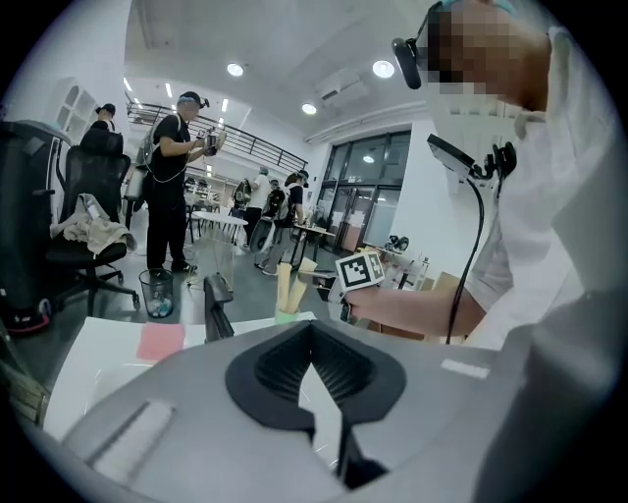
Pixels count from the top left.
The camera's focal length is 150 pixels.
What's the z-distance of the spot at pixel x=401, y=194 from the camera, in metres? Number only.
3.25

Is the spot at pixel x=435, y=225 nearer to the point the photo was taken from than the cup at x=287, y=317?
no

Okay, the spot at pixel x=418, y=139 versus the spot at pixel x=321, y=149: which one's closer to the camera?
spot at pixel x=418, y=139

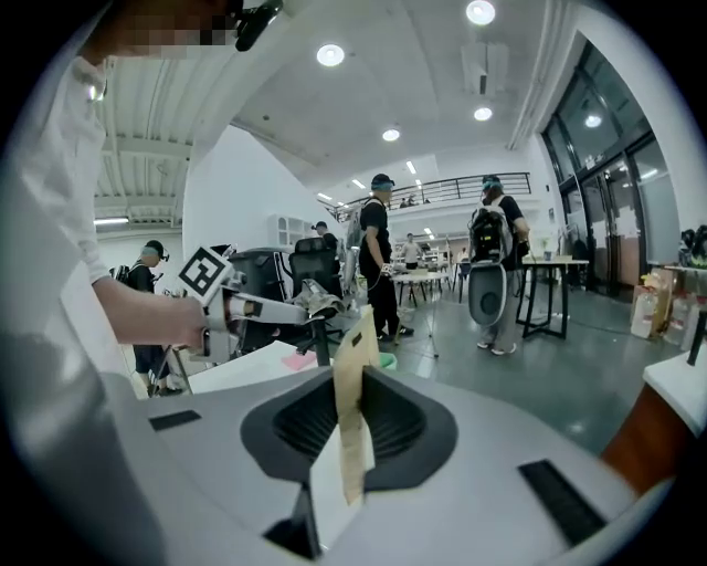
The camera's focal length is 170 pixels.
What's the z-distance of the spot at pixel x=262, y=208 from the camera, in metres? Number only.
2.71

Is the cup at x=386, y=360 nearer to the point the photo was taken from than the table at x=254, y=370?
yes

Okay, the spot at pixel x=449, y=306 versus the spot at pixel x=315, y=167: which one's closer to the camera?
spot at pixel x=449, y=306

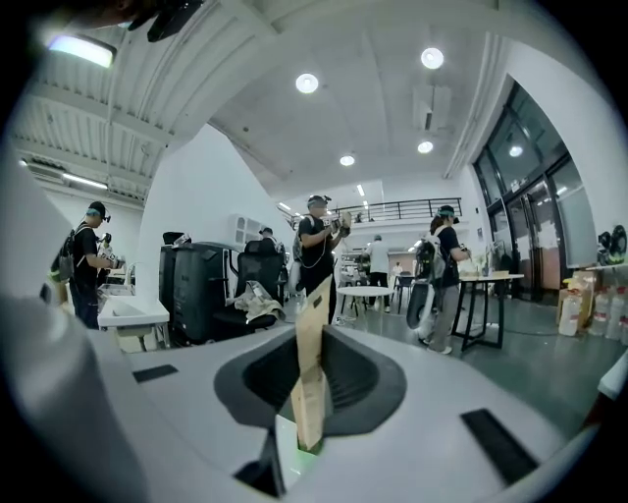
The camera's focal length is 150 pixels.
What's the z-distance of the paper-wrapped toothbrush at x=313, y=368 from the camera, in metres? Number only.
0.10

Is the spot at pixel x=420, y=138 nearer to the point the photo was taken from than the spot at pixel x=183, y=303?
no

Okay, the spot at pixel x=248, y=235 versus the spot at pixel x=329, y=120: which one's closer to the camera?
spot at pixel x=248, y=235

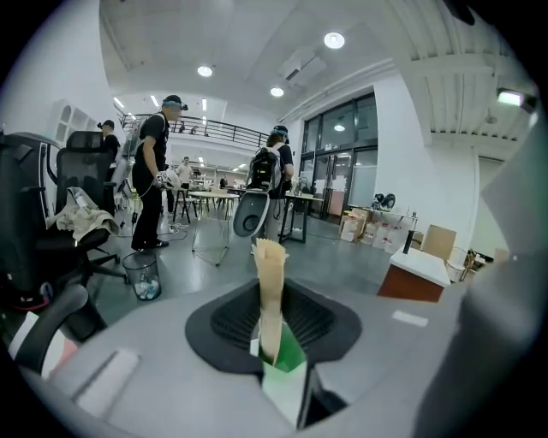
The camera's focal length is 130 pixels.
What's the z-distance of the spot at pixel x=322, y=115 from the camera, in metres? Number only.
4.49

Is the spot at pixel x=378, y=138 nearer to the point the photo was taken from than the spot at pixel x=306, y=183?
yes

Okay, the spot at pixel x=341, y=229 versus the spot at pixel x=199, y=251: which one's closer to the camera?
spot at pixel x=199, y=251

